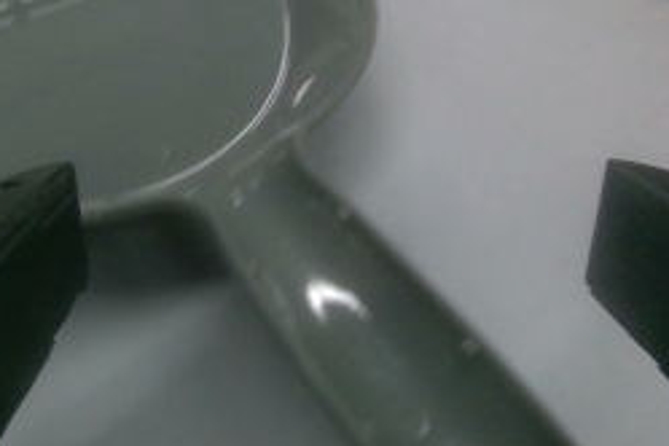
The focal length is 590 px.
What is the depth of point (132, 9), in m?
0.20
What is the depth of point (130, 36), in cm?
19.6
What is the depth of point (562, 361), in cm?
14.0
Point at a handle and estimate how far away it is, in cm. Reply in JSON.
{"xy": [270, 210], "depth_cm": 15.7}
